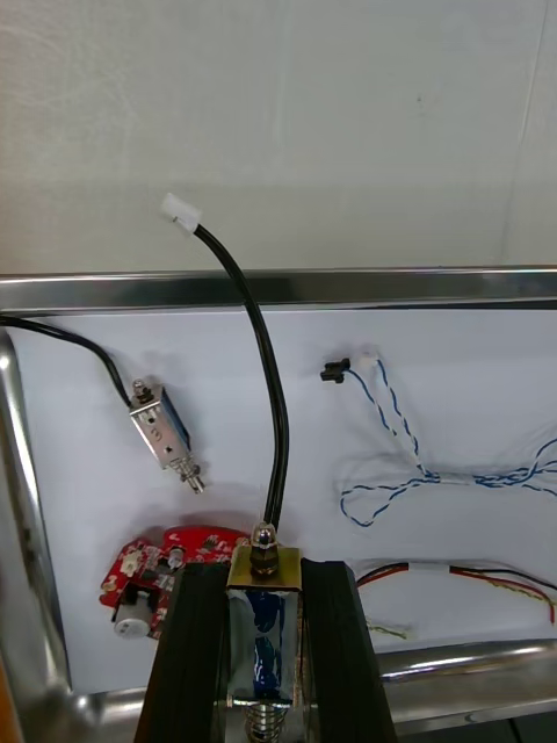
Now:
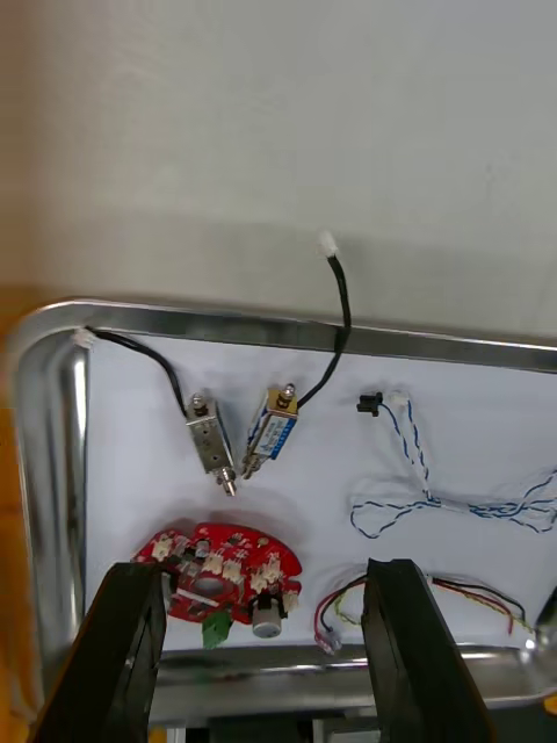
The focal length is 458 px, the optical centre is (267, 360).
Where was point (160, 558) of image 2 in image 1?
[129, 574]
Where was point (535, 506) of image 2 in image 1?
[551, 468]
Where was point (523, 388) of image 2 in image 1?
[507, 331]
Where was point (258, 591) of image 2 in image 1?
hidden
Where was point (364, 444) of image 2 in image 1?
[340, 417]
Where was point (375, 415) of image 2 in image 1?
[339, 381]
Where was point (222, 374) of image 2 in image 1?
[165, 356]
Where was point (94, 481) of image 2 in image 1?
[48, 495]
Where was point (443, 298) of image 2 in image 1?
[395, 240]
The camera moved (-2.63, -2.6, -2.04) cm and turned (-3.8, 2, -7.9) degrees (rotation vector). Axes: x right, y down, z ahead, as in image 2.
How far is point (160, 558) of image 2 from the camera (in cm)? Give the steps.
In image 1: (129, 574)
Lens distortion: small
Without the rotation = (129, 574) rotated by (3.8, -2, 7.9) degrees = (90, 519)
Shift in x = 90 - 160 = -70 px
Pixels from centre = 90 - 267 = -177 px
Depth = (focal length · move right - pixels from centre · move ahead) / shift = (458 · (-2.63) - (-177) · (-2.04)) / (-70) = (-1204.54 - 361.08) / (-70) = -1565.62 / (-70) = 22.4 cm
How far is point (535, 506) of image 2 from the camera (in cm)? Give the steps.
In image 1: (551, 468)
Lens distortion: small
Without the rotation = (551, 468) rotated by (3.8, -2, 7.9) degrees = (510, 470)
Shift in y = 470 - 506 = -36 px
Pixels from centre = 470 - 360 = 110 px
Depth = (focal length · move down - pixels from centre · move ahead) / shift = (458 · (-2.6) - 110 · (-2.04)) / (-36) = (-1190.8 - (-224.4)) / (-36) = -966.4 / (-36) = 26.8 cm
